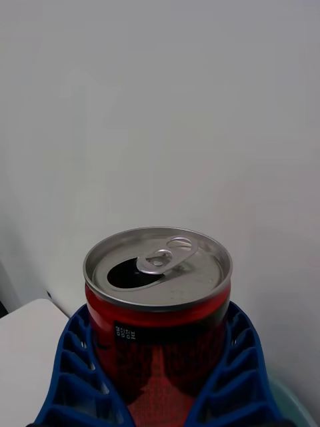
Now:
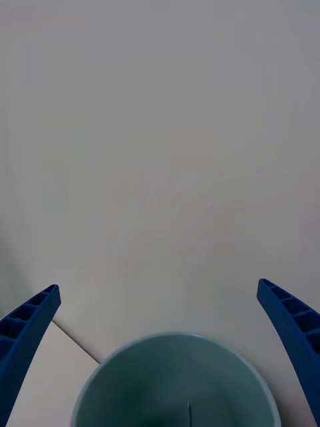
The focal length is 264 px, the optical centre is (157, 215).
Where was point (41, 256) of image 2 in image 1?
[48, 248]
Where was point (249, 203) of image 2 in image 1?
[294, 199]
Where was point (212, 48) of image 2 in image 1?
out of view
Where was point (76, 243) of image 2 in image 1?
[82, 236]
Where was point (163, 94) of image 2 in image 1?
[174, 56]
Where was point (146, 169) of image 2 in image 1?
[156, 155]
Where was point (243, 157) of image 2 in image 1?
[287, 137]
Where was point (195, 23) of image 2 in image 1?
out of view
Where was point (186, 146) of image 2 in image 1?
[206, 124]
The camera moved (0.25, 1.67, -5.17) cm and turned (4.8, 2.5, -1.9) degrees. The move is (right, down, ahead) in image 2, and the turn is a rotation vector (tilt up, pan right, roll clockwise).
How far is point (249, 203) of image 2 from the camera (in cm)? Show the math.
Same point in image 1: (294, 199)
Lens distortion: small
With the camera's turn undone = (294, 199) rotated by (-4.8, -2.5, 1.9) degrees = (280, 226)
Parallax in x = 280 - 249 = 31 px
Pixels from centre = 280 - 157 = 123 px
Depth = (focal length * move right - pixels from centre * move ahead) / parallax = (264 * 0.25 - 123 * (-5.17)) / 31 = (66 - (-635.91)) / 31 = 701.91 / 31 = 22.6 cm
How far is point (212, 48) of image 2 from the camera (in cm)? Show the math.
Same point in image 1: out of view, so can't triangulate
Estimated depth ~ 21.3 cm
